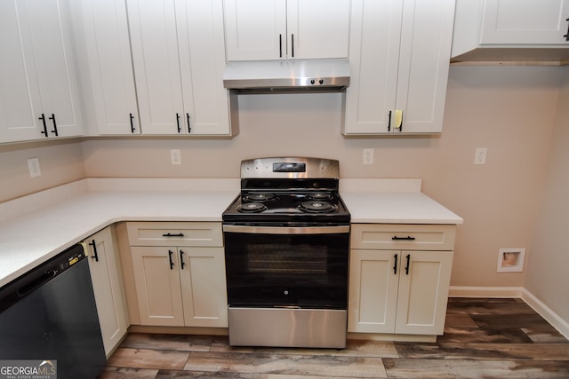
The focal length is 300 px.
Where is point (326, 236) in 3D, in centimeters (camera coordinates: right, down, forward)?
(25, 27, 177)

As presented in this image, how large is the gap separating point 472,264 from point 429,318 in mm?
842

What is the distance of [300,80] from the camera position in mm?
1774

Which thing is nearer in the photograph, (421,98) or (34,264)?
(34,264)

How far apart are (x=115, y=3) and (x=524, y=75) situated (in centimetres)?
275

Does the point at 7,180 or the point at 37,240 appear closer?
the point at 37,240

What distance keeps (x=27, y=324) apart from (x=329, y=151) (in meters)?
1.95

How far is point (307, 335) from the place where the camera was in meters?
1.91

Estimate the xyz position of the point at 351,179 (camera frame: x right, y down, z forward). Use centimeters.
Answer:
(52, -8, 234)

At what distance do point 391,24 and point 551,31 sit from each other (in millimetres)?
824

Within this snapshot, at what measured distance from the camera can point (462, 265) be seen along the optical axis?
247cm

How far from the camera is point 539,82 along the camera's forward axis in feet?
6.95

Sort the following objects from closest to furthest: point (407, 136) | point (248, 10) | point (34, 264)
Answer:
point (34, 264) → point (248, 10) → point (407, 136)

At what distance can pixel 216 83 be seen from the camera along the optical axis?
1.96 metres

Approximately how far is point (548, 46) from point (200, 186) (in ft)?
7.74

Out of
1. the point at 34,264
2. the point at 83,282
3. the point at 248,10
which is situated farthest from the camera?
the point at 248,10

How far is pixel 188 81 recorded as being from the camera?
6.44 feet

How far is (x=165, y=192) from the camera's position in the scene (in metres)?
2.39

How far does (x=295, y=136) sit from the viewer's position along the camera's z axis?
2309 millimetres

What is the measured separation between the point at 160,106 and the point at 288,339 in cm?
173

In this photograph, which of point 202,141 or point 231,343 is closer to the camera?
point 231,343

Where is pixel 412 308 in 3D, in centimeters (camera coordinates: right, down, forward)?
(81, 75, 191)

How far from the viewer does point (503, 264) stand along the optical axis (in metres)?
2.46
